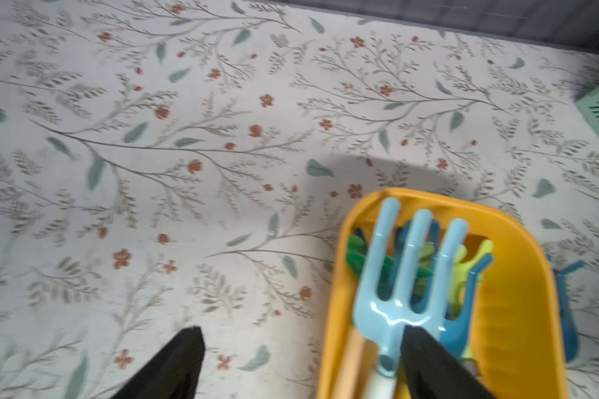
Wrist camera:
Determine the left-right offset of the pale blue rake located at (387,311) from the fingertips. Give it in millimeters.
right by 67
What's the along-axis gap between the gripper tips and the pale blue rake located at (387,311) (millimeters)? Leave out the unit.
72
